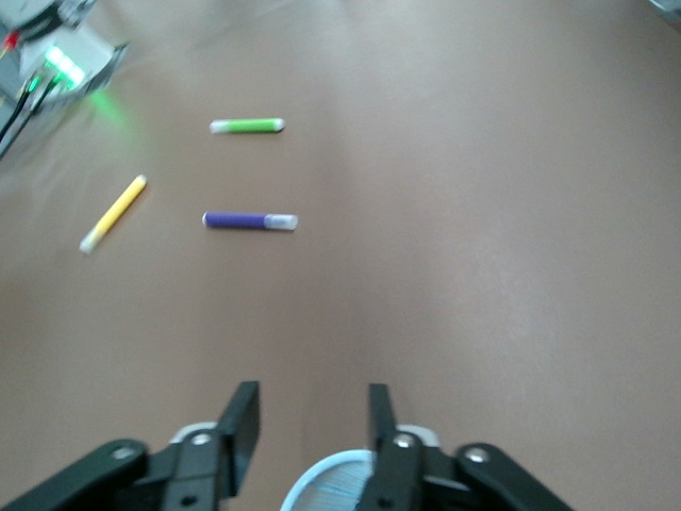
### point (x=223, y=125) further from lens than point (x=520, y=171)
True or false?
true

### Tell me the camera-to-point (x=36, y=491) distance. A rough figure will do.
Roughly 10cm from the viewpoint.

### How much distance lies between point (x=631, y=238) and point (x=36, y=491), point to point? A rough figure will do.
Roughly 37cm.

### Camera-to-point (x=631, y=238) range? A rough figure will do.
Close to 31cm.

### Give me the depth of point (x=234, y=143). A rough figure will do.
That's 59cm.

